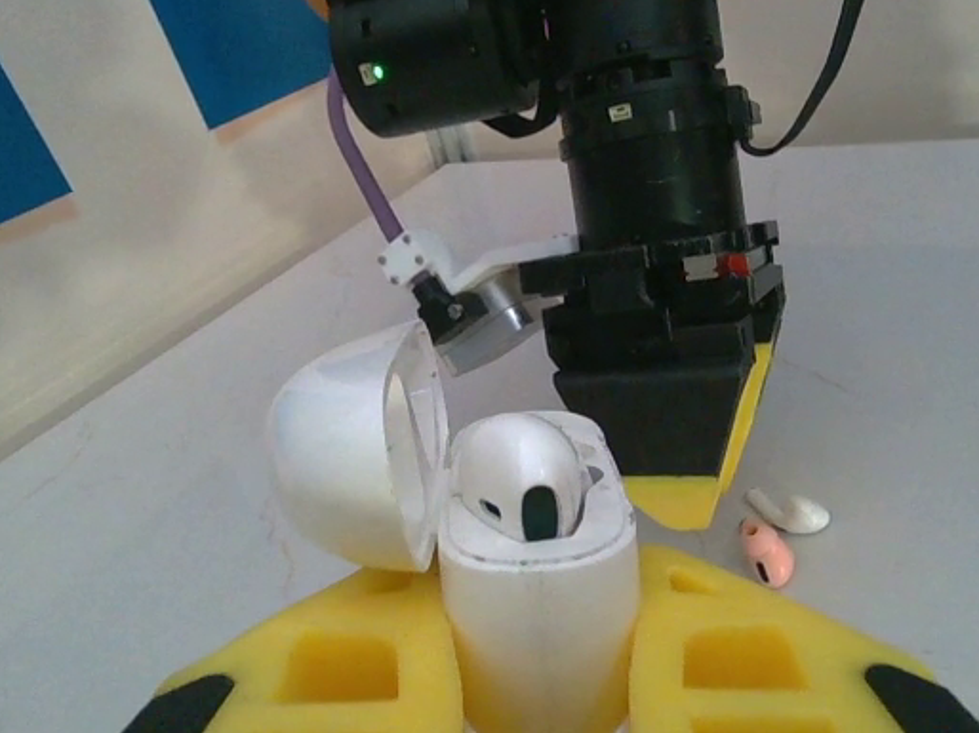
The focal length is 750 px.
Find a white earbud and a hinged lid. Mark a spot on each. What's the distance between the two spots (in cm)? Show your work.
White earbud: at (522, 480), depth ≈ 7.1 cm
Hinged lid: at (357, 419), depth ≈ 7.0 cm
Difference across the image ≈ 1.7 cm
Depth difference = 7.1 - 7.0 = 0.1 cm
Straight-line distance = √(difference across the image² + depth difference²) = √(1.7² + 0.1²) = 1.7 cm
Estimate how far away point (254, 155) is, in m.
0.67
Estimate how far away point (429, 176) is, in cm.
85.5
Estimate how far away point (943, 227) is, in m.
0.45
